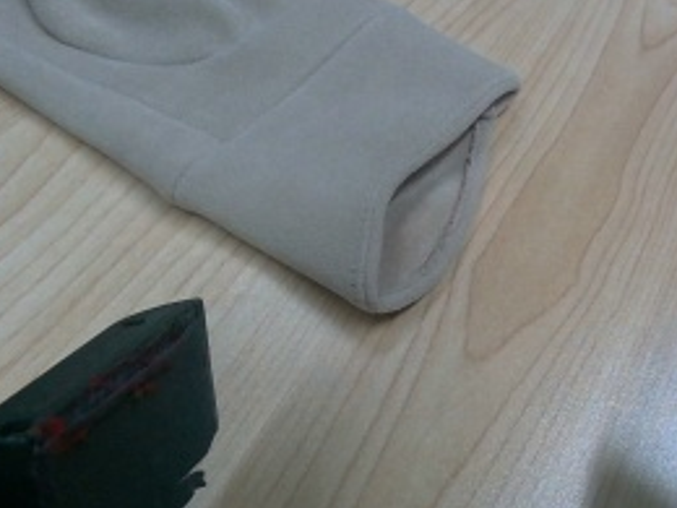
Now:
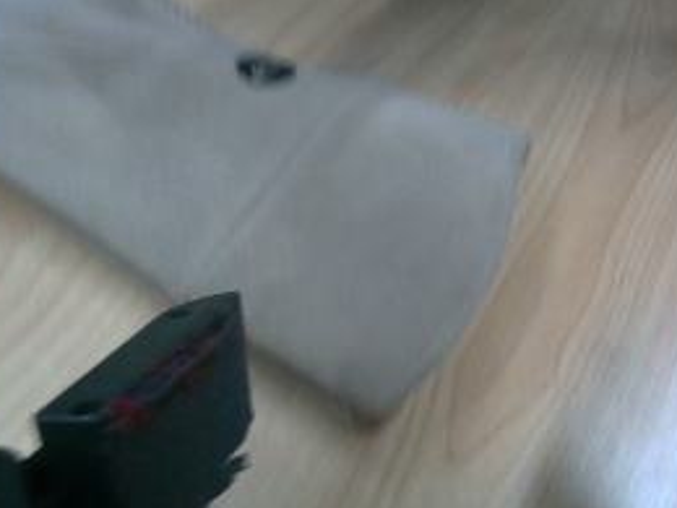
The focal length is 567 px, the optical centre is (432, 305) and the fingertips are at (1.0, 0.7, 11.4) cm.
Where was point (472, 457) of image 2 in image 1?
[490, 355]
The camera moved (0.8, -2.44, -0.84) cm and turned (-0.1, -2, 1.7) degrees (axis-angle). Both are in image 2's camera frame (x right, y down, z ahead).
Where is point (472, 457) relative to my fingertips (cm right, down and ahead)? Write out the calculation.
Match in image 1: (490, 355)
Lens distortion: small
Corrected for the turn = (490, 355) rotated by (0.1, 2, -1.7) degrees = (512, 352)
Shift in y = 352 - 457 = -105 px
Pixels from centre = 352 - 305 = 47 px
Depth = (focal length * move down - pixels from centre * move ahead) / shift = (567 * (-2.44) - 47 * (-0.84)) / (-105) = (-1383.48 - (-39.48)) / (-105) = -1344 / (-105) = 12.8 cm
Right of the camera = (x - centre x) * depth / focal length = (472 - 432) * 12.8 / 567 = 0.9 cm
Down from the camera = (y - centre y) * depth / focal length = (457 - 305) * 12.8 / 567 = 3.4 cm
Offset = (right, down, depth) - fingertips = (0.9, 3.4, 12.8) - (1.0, 0.7, 11.4) = (-0.1, 2.7, 1.4) cm
Between the fingers? no
